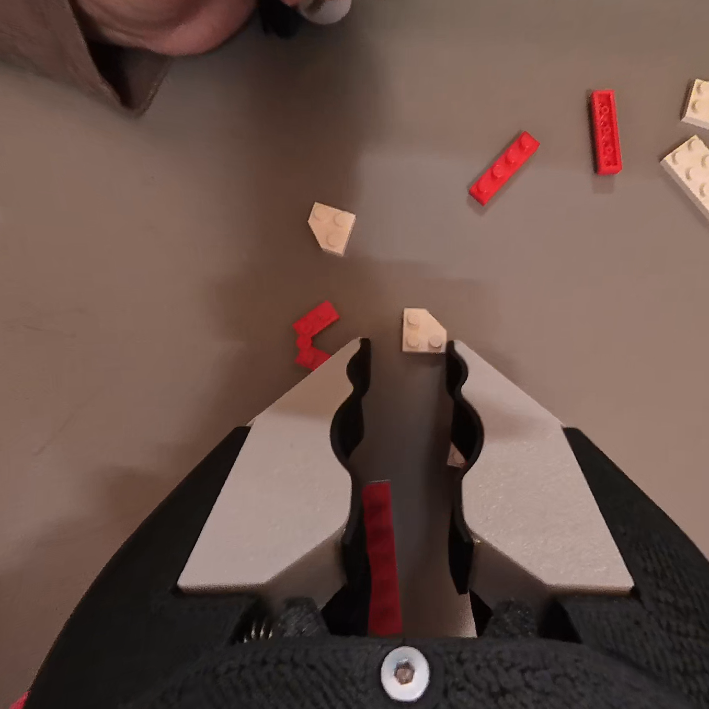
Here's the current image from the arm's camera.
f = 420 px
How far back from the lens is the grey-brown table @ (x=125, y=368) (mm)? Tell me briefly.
Looks like 167 mm.

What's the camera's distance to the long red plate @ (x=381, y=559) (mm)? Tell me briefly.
135 mm, roughly.

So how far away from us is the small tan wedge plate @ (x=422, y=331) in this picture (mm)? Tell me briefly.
Looks like 154 mm.

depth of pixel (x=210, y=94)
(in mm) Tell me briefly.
Approximately 181 mm.

